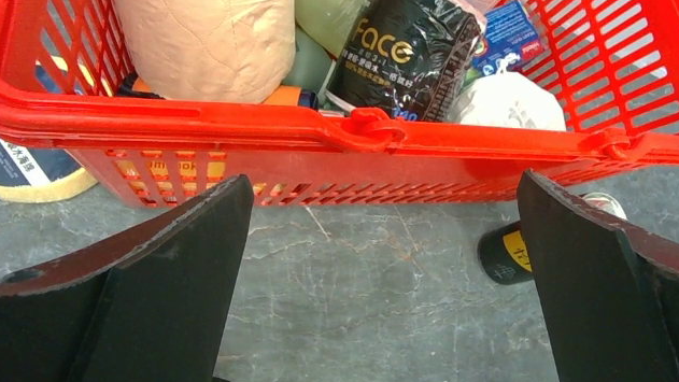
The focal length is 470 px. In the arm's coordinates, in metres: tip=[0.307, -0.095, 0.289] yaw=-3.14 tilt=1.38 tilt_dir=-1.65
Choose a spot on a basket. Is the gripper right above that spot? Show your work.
Basket: at (628, 69)
Going straight down, the gripper lands at: (244, 299)
Gap right in the picture ≈ 0.281 m
Gap up in the picture ≈ 0.190 m
Picture right, in the arm's axes = (cos(yaw), sin(yaw)) = (cos(-3.14), sin(-3.14)) = (-1.000, -0.002)
Picture up, in the arm's axes = (-sin(yaw), cos(yaw)) = (0.002, -1.000)
Move = gap right × picture right + gap up × picture up = 0.281 × (-1.000, -0.002) + 0.190 × (0.002, -1.000) = (-0.281, -0.191) m
New position = tip + move = (0.307, -0.095) + (-0.281, -0.191) = (0.026, -0.286) m
Length of the move = √((-0.281)² + (-0.191)²) = 0.340 m
Lined up (within 0.02 m)? 0.340 ≥ 0.02, so no
